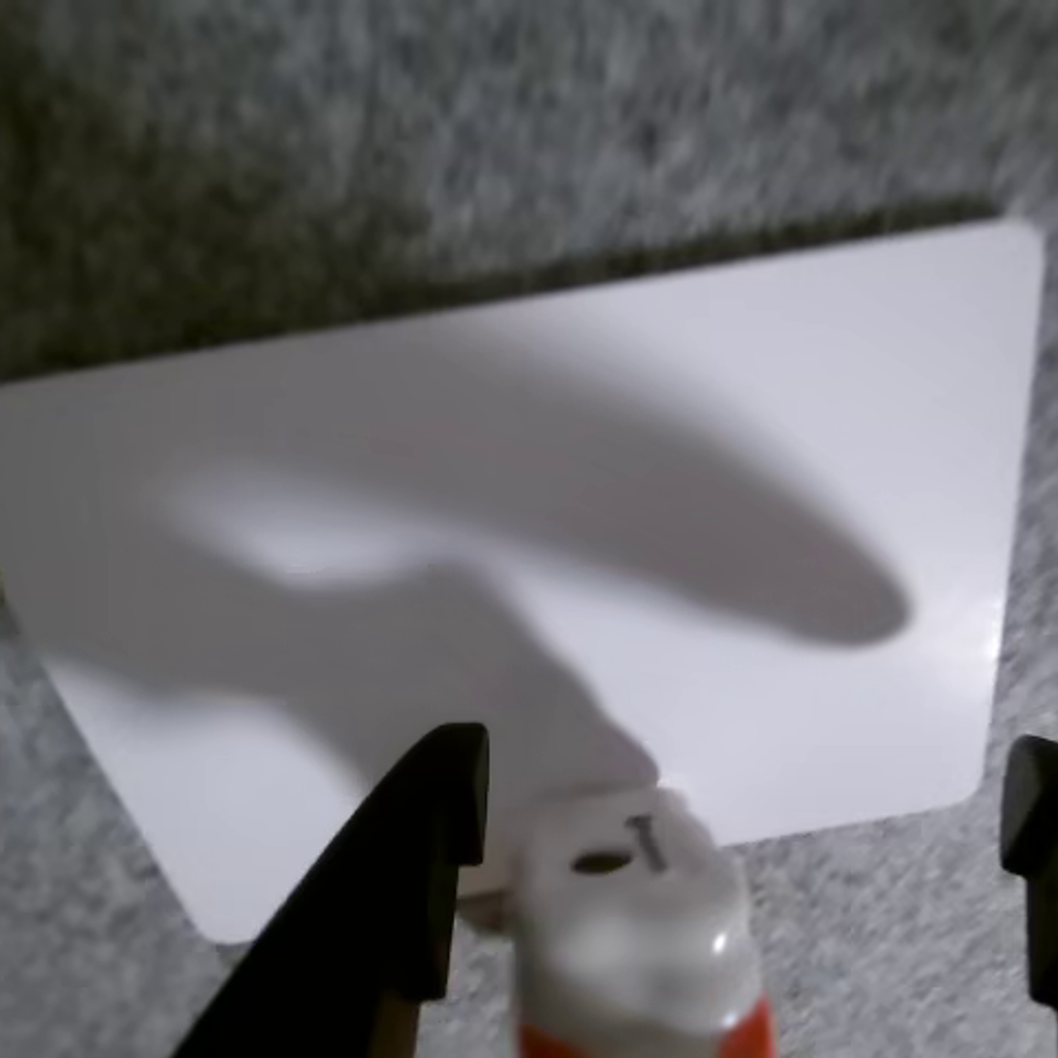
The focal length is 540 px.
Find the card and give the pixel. (527, 508)
